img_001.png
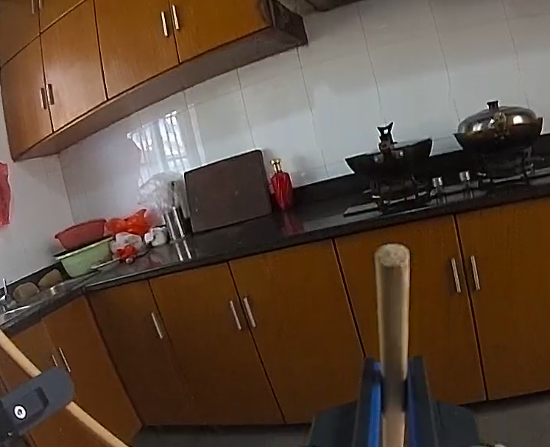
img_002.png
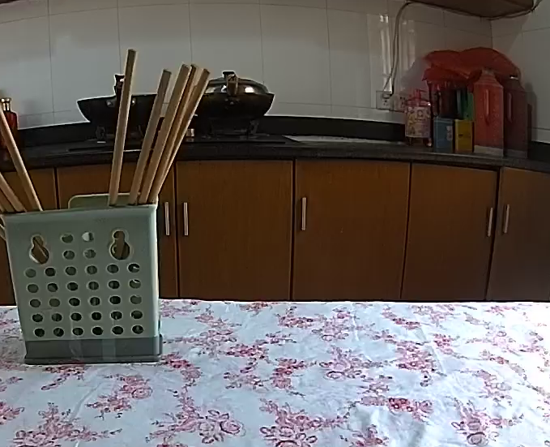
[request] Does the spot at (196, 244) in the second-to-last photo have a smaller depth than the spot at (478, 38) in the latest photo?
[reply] yes
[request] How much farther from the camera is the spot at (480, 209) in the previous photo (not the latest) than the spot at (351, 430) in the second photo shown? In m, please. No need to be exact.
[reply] 0.8 m
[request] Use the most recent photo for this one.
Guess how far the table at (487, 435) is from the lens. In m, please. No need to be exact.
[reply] roughly 0.3 m
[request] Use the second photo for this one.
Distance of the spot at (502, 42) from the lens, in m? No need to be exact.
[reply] roughly 2.1 m
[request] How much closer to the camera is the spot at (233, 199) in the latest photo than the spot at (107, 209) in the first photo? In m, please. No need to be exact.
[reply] 0.9 m
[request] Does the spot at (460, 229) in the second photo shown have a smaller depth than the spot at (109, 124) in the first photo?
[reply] yes
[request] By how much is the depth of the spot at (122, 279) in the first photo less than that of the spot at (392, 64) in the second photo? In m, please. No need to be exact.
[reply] 0.4 m
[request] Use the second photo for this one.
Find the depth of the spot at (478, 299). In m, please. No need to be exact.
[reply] roughly 1.8 m
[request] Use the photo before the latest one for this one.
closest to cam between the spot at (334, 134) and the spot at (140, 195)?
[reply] the spot at (334, 134)
